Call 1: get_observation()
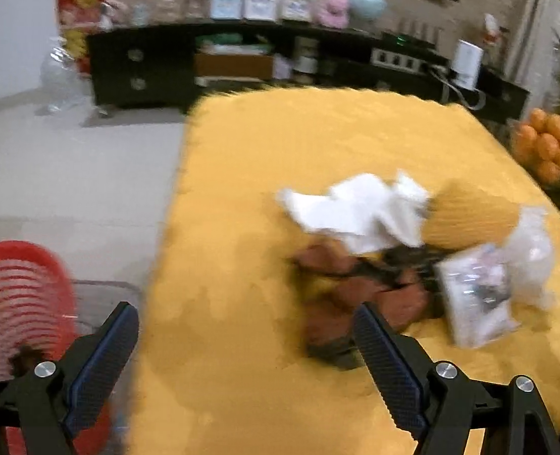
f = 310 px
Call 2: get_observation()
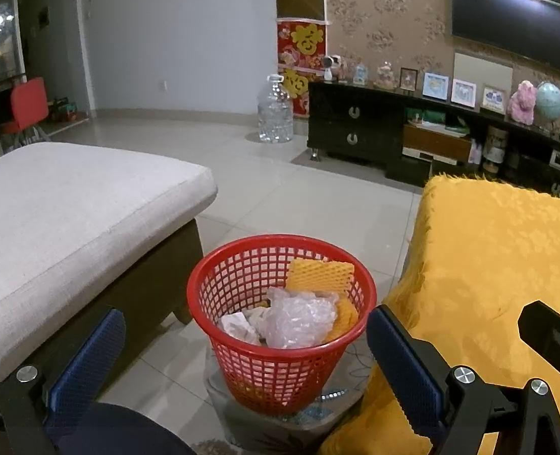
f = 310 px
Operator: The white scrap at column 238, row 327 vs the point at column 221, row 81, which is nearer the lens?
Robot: The white scrap at column 238, row 327.
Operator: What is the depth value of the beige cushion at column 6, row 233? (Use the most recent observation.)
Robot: 0.361 metres.
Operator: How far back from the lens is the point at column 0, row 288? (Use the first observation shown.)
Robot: 0.219 metres.
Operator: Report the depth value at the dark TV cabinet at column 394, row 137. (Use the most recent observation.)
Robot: 1.437 metres.
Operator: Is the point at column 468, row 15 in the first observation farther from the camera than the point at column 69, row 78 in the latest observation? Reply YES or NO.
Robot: NO.
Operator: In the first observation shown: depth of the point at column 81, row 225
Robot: 0.772 metres.
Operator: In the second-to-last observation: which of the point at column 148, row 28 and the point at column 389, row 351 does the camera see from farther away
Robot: The point at column 148, row 28.
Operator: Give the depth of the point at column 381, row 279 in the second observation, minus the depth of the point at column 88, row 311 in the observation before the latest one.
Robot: 0.572 metres.
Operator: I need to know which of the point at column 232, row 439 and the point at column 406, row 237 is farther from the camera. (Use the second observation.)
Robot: The point at column 406, row 237.
